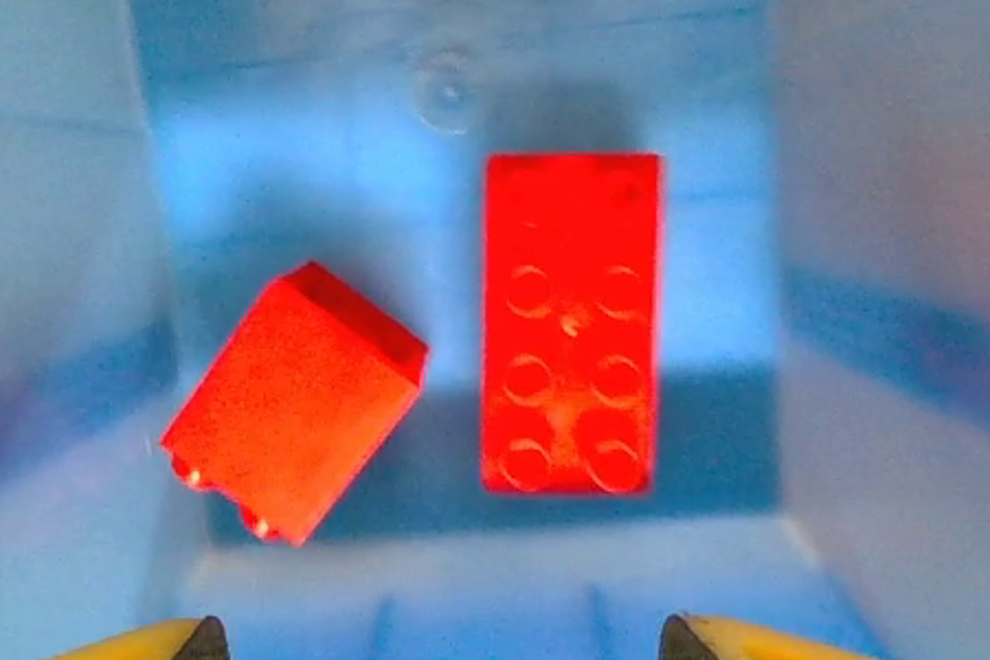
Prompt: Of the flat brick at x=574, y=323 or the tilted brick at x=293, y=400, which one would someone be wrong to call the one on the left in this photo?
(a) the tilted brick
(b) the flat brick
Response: b

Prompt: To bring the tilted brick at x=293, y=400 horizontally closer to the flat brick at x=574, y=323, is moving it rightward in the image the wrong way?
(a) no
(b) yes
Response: a

